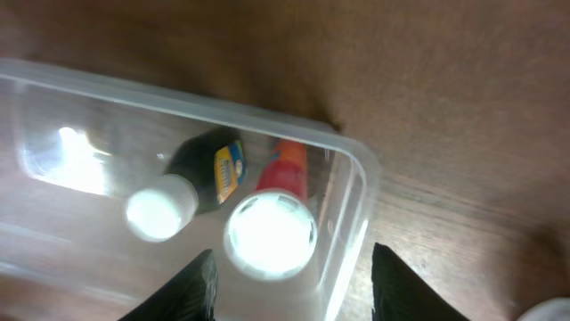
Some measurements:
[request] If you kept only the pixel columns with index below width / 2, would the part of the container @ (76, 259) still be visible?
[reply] Yes.
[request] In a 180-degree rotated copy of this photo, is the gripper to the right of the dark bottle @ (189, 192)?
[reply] No.
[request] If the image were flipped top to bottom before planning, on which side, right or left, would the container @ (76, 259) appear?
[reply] Left.
